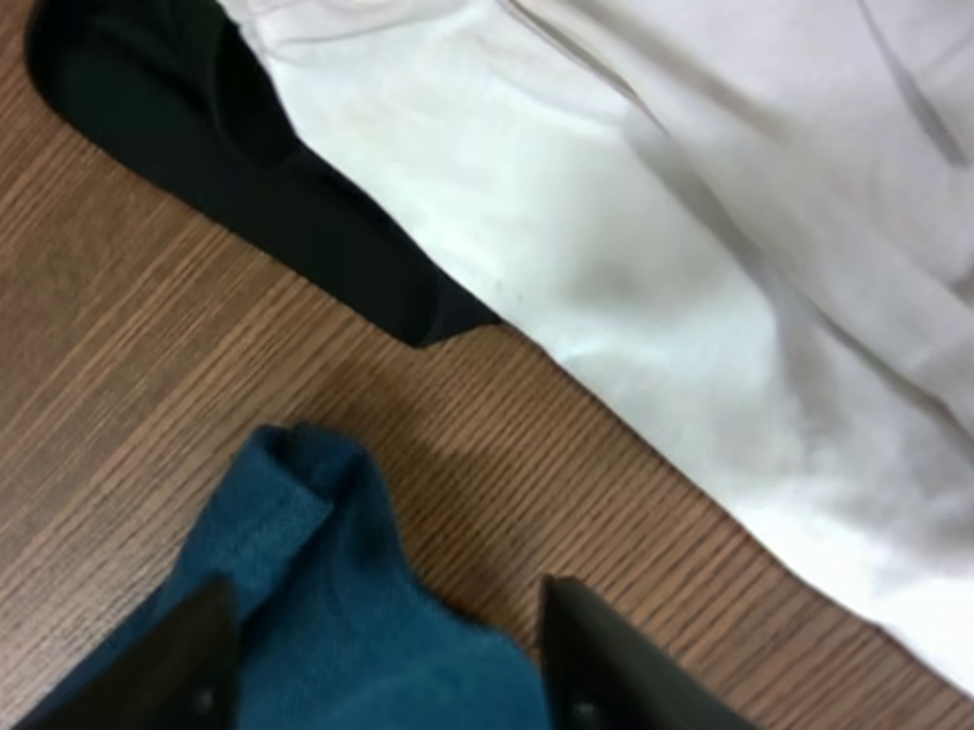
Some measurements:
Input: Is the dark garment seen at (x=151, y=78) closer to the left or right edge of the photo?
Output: left
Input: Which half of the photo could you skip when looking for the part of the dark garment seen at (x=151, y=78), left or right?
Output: right
